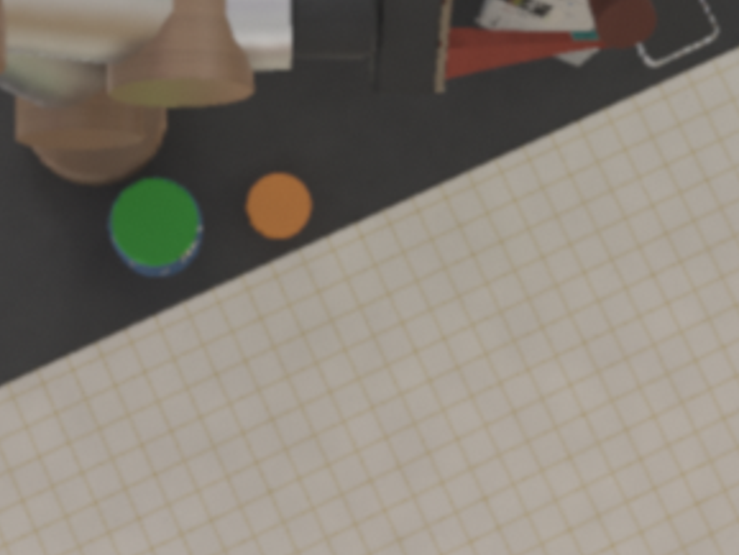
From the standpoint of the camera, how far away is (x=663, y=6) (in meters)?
1.286

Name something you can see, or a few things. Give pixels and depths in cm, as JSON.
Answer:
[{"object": "cylinder", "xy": [622, 14], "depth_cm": 91.6}]

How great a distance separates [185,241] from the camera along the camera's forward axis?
1.134m

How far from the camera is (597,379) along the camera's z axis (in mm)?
2150

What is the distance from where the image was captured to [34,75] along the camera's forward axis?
91.6 centimetres

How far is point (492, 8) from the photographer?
122.0 cm

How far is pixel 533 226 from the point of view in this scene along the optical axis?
84.86 inches
